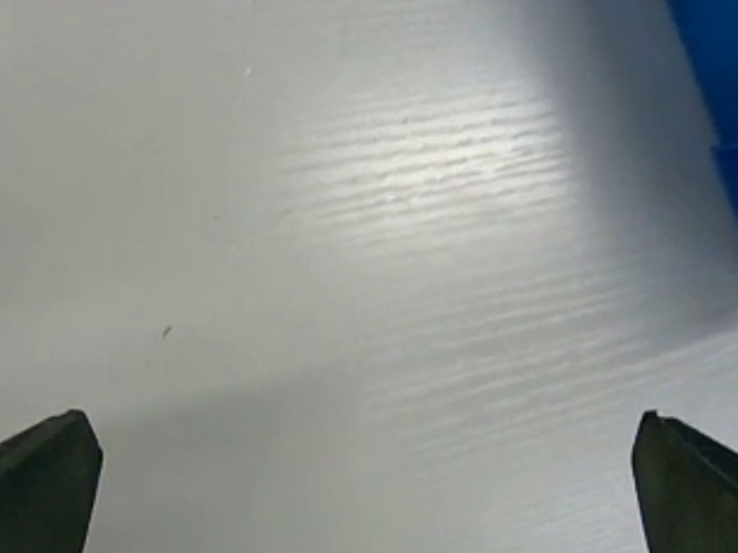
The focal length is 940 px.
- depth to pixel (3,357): 24.9 centimeters
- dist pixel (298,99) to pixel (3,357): 10.5 centimeters
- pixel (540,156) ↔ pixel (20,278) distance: 14.8 centimeters
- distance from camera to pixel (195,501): 26.0 centimeters
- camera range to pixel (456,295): 27.2 centimeters
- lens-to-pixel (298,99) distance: 26.1 centimeters
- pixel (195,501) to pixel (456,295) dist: 9.4 centimeters
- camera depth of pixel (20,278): 24.9 centimeters
